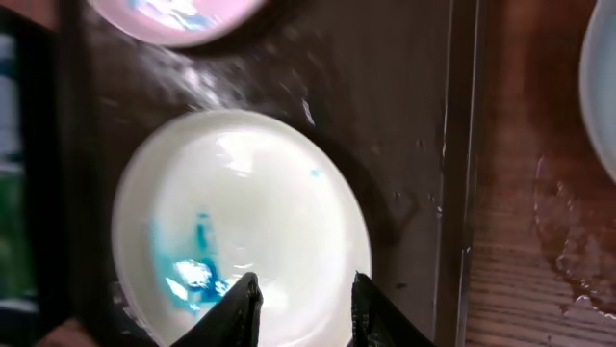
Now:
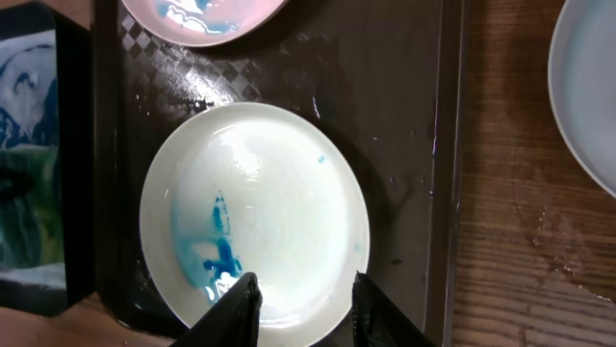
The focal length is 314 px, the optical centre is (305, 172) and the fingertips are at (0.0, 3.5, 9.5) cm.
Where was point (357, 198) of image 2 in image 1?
[356, 217]
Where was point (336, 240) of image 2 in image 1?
[333, 262]
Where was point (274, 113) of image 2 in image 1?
[260, 121]
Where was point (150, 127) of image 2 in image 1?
[125, 135]
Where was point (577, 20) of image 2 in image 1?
out of view
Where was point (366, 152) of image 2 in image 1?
[366, 164]
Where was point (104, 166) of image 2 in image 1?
[75, 174]
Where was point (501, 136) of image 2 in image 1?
[521, 145]
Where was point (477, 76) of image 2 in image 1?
[495, 76]
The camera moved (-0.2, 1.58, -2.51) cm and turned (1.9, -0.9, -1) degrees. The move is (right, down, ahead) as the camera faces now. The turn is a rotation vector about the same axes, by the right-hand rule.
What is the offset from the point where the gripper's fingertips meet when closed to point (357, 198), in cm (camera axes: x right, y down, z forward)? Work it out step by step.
Match in image 1: (356, 217)
Lens distortion: small
With the camera's turn undone = (356, 217) rotated by (-1.9, 0.9, 1) degrees = (360, 229)
Disparity in y = 229 - 198 = 31 px
Pixels from centre = 229 - 172 = 57 px
Depth = (focal length * move down - pixels from centre * move ahead) / disparity = (314 * 1.58 - 57 * (-2.51)) / 31 = (496.12 - (-143.07)) / 31 = 639.19 / 31 = 20.6 cm
Right of the camera = (x - centre x) * depth / focal length = (357 - 305) * 20.6 / 314 = 3.4 cm
Down from the camera = (y - centre y) * depth / focal length = (198 - 172) * 20.6 / 314 = 1.7 cm
From the fingertips = (right, down, depth) - fingertips = (3.4, 1.7, 20.6) - (0.0, 3.5, 9.5) = (3.4, -1.8, 11.1) cm
Between the fingers? no
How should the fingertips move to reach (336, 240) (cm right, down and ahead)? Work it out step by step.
Match in image 1: (333, 262)
Lens distortion: small
With the camera's turn undone = (333, 262) rotated by (-1.9, 0.9, 1) degrees = (337, 274)
Disparity in y = 274 - 240 = 34 px
Pixels from centre = 274 - 172 = 102 px
Depth = (focal length * move down - pixels from centre * move ahead) / disparity = (314 * 1.58 - 102 * (-2.51)) / 34 = (496.12 - (-256.02)) / 34 = 752.14 / 34 = 22.1 cm
Right of the camera = (x - centre x) * depth / focal length = (336 - 305) * 22.1 / 314 = 2.2 cm
Down from the camera = (y - centre y) * depth / focal length = (240 - 172) * 22.1 / 314 = 4.8 cm
From the fingertips = (right, down, depth) - fingertips = (2.2, 4.8, 22.1) - (0.0, 3.5, 9.5) = (2.2, 1.3, 12.6) cm
Between the fingers? no
